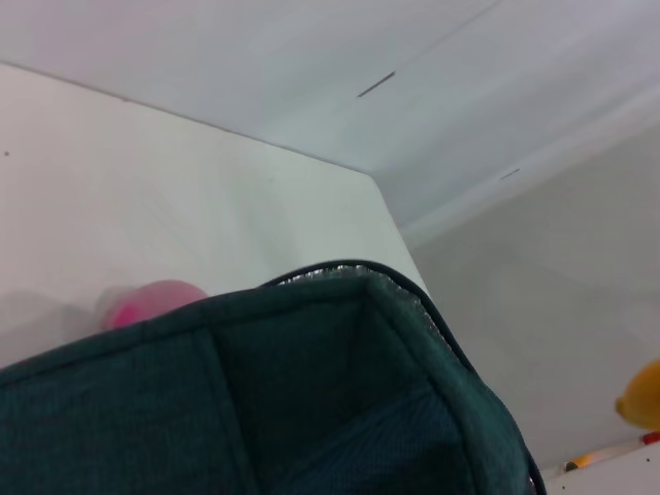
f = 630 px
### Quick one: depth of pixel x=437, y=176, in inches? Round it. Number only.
42

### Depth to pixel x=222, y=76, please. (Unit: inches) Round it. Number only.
20

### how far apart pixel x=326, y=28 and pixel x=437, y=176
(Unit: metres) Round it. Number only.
0.60

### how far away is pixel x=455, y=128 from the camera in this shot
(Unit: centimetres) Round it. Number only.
86

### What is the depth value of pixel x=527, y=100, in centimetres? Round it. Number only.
86

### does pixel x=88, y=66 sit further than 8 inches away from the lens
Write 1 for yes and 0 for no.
1

